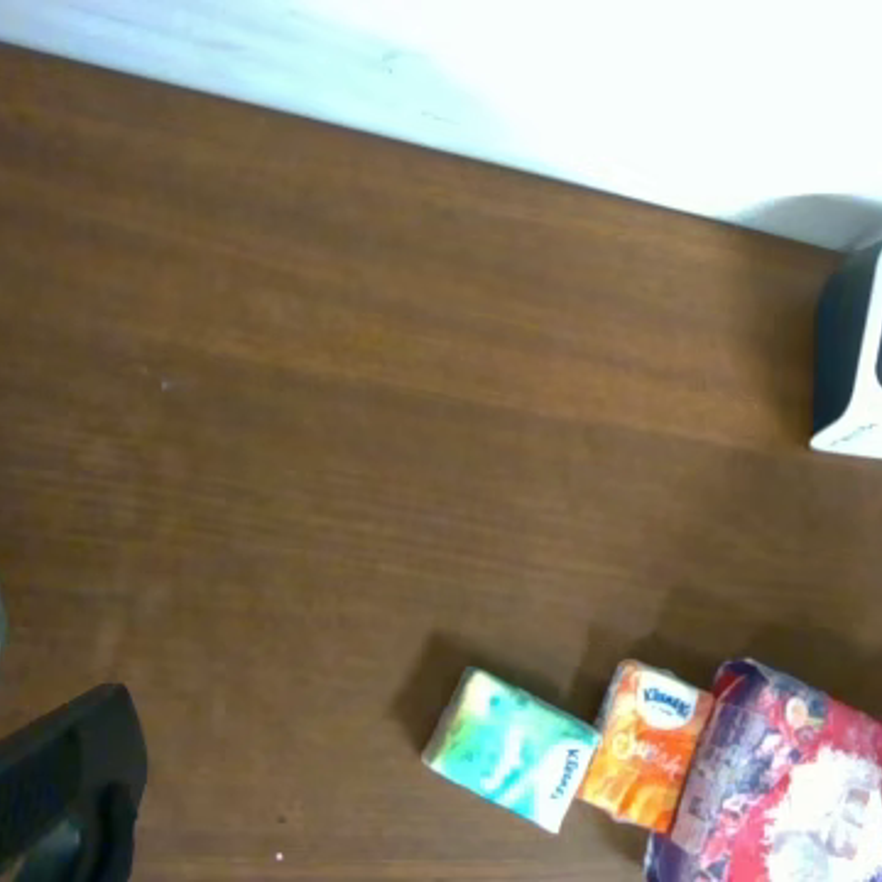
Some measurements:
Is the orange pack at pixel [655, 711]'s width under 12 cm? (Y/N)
Y
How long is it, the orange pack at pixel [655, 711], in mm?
It measures roughly 77 mm.
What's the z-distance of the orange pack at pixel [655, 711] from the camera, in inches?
Maybe 16.6 in.
